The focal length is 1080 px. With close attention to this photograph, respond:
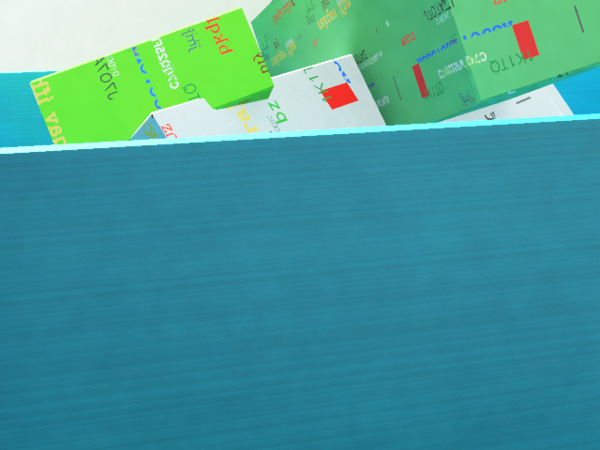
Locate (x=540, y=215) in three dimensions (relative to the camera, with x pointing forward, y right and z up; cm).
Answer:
(27.5, 6.1, 0.3)

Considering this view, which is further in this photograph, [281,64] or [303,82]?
[281,64]

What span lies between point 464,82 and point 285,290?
0.100 m

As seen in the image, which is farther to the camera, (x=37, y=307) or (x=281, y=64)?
(x=281, y=64)

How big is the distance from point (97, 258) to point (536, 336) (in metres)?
0.116

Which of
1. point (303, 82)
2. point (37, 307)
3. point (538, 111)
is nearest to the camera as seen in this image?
point (37, 307)

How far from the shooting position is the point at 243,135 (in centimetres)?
25.5

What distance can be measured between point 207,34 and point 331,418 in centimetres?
13.7

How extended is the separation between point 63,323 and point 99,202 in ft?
0.095

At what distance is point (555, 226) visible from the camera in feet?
0.909

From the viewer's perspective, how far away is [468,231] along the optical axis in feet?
0.885

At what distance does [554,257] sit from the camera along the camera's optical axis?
0.915 feet

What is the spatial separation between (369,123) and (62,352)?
0.557 feet

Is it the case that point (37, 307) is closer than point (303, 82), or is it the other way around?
point (37, 307)

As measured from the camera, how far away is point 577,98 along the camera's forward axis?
1.824ft

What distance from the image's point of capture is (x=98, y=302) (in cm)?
24.5

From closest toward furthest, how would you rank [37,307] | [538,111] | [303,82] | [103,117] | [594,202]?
[37,307] → [594,202] → [103,117] → [303,82] → [538,111]

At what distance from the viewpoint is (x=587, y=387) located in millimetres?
290

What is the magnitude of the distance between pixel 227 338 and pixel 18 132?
254mm

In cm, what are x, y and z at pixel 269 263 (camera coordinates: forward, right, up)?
(25.6, -0.7, -0.9)

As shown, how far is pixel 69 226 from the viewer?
240 mm

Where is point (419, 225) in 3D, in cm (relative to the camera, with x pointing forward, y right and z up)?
(26.6, 2.9, 0.0)

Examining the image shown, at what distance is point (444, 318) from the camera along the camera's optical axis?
0.273 metres
